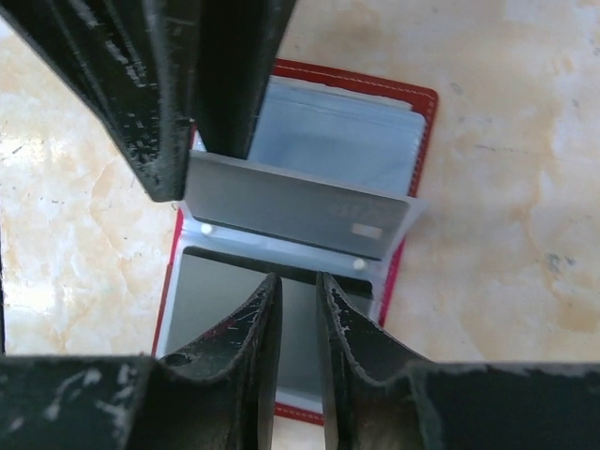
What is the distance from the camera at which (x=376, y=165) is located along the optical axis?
6.63 inches

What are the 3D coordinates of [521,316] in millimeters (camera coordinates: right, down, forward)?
(98, 40, 176)

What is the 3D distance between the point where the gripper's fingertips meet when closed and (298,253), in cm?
3.0

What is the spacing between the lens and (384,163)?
0.168 metres

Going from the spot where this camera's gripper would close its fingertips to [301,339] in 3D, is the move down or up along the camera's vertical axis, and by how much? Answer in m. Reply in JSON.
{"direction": "down", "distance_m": 0.028}

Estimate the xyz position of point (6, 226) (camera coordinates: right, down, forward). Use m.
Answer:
(-0.148, 0.001, 0.205)

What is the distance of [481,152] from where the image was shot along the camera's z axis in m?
0.173

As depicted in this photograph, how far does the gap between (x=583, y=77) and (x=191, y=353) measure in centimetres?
18.6

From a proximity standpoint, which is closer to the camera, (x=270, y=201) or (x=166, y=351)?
(x=270, y=201)

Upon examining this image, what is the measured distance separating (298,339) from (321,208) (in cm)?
6.4

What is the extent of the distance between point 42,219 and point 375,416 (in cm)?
20.9

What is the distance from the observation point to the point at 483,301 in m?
0.177

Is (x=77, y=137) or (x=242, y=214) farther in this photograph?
(x=77, y=137)

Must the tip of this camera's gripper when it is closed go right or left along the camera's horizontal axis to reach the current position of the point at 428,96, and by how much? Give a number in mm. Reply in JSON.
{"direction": "right", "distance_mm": 56}

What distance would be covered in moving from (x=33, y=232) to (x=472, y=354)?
21.9cm

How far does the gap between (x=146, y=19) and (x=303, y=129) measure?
9.5 centimetres

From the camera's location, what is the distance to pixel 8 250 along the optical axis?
206 mm

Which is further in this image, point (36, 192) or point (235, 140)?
point (36, 192)

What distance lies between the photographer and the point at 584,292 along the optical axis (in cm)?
17.1

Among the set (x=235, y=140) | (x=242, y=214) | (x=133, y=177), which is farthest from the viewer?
(x=133, y=177)

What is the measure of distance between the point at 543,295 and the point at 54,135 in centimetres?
23.9

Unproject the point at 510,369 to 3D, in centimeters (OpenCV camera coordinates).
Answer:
(1.8, 1.2, 3.3)

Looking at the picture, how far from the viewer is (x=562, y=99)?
0.167 meters

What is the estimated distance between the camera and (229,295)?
179 mm

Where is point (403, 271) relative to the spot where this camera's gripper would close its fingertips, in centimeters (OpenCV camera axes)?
(4.7, -0.1, 3.2)

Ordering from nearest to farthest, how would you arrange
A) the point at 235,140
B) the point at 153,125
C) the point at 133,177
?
the point at 153,125
the point at 235,140
the point at 133,177

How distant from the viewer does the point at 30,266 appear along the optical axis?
20.5 centimetres
